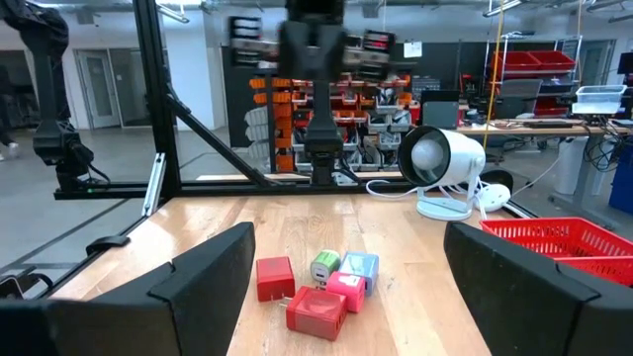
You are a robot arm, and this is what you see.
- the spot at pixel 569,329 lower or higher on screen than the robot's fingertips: lower
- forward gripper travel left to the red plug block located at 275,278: 0.220 m
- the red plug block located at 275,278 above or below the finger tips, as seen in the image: below
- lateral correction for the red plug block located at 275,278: left by 0.062 m
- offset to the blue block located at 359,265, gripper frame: right by 0.041 m / down by 0.189 m / forward by 0.243 m
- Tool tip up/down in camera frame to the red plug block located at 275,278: down
